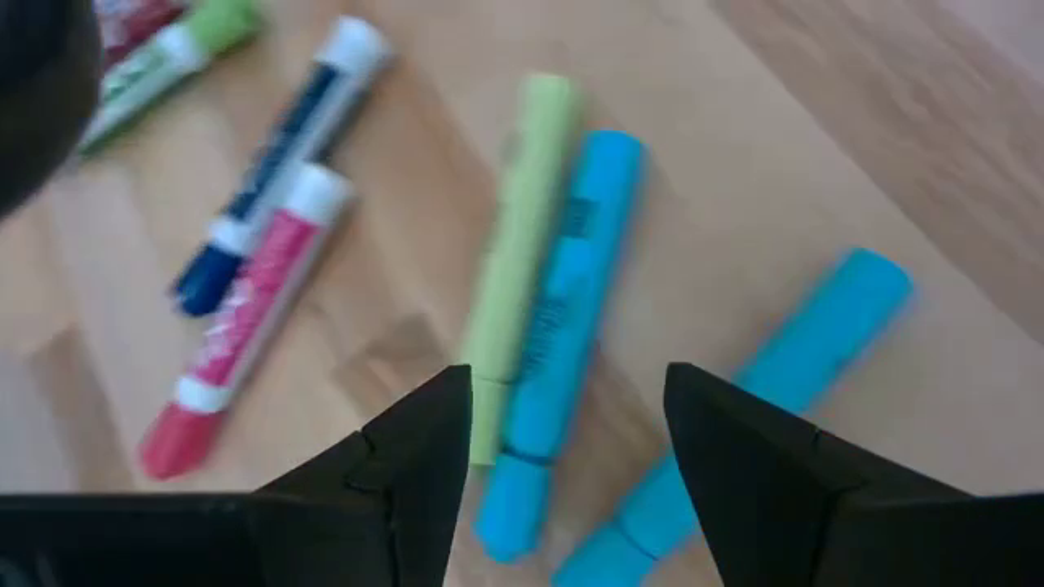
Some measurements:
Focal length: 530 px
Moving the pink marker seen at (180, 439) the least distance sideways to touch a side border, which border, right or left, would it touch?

Left

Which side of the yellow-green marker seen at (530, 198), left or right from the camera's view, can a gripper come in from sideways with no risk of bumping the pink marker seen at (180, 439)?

Right

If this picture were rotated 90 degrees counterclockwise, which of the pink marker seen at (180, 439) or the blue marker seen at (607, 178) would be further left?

The blue marker

